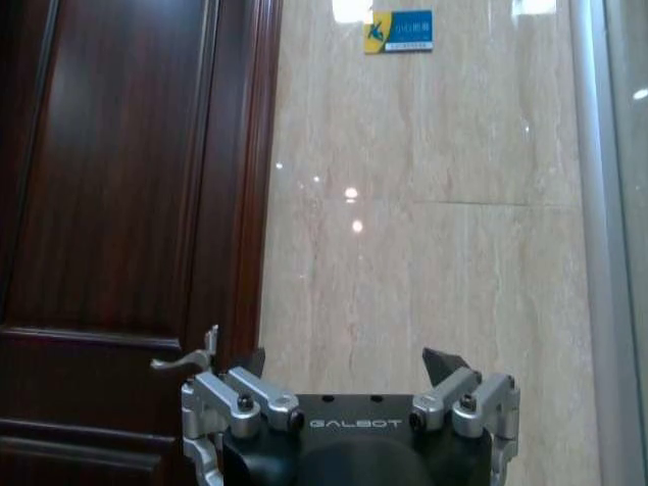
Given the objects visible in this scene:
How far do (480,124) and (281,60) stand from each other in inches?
14.42

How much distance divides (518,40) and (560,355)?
1.312 ft

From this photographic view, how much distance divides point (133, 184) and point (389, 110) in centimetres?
56.8

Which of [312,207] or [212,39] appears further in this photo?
[212,39]

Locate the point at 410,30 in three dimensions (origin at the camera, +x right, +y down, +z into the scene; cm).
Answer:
(15.7, -28.9, 60.1)

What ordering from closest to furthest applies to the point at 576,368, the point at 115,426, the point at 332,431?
the point at 332,431, the point at 576,368, the point at 115,426

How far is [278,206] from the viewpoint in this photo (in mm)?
581

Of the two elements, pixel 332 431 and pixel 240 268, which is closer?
pixel 332 431

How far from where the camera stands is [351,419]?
134mm

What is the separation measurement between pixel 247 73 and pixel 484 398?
0.593 m

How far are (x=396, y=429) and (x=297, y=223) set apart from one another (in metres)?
0.457

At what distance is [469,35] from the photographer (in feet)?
1.922

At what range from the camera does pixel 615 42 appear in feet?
1.672

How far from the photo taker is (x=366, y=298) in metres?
0.536

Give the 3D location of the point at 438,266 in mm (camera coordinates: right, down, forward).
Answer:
(183, 29, 529)

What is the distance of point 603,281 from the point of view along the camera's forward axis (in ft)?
1.554

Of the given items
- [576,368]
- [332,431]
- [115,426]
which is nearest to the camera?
[332,431]

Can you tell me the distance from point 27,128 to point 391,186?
34.41 inches

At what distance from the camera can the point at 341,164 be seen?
578mm

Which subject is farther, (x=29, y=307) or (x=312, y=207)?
(x=29, y=307)

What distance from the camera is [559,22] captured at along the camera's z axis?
1.862ft

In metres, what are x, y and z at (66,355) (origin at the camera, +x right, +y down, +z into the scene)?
(-0.541, 0.178, 0.698)

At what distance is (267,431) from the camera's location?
0.424 feet
